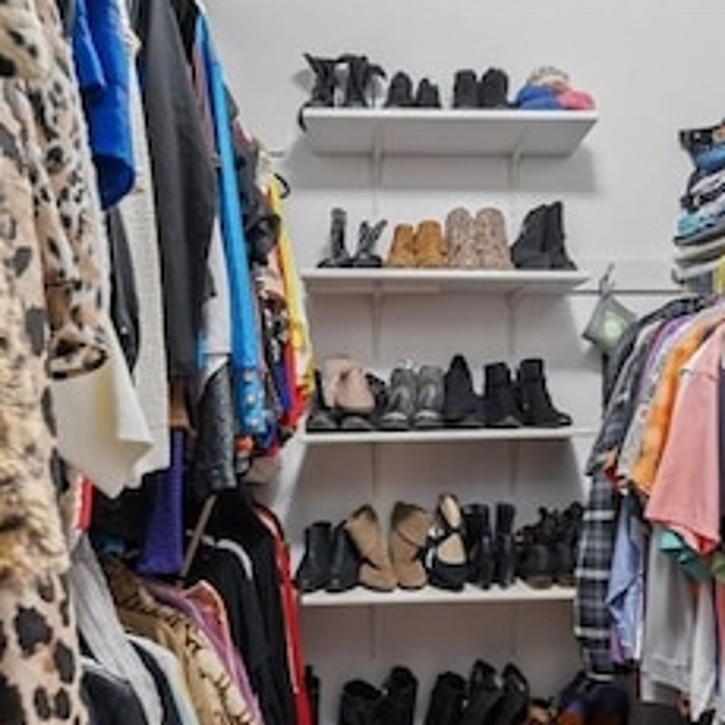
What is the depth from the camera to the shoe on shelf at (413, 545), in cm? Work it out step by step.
Edges: (413, 502), (404, 589)
True size across the view ~ 22.7 cm
Size in the image = sqrt((413 - 404)**2 + (589 - 502)**2) = 87 px
Focal length ~ 800 px
Depth = focal length * true size / size in the image = 800 * 22.7 / 87 = 208.7 cm
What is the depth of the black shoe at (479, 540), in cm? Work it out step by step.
Edges: (476, 502), (482, 589)
True size across the view ~ 22.3 cm
Size in the image = sqrt((482 - 476)**2 + (589 - 502)**2) = 87 px
Depth = focal length * true size / size in the image = 800 * 22.3 / 87 = 205.1 cm
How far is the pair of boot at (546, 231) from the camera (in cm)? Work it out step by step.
Edges: (553, 201), (553, 271)
True size across the view ~ 17.9 cm
Size in the image = 271 - 201 = 70 px
Depth = focal length * true size / size in the image = 800 * 17.9 / 70 = 204.6 cm
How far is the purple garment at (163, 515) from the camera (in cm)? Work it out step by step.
Edges: (175, 430), (157, 579)
True size across the view ~ 20.2 cm
Size in the image = sqrt((175 - 157)**2 + (579 - 430)**2) = 150 px
Depth = focal length * true size / size in the image = 800 * 20.2 / 150 = 107.7 cm
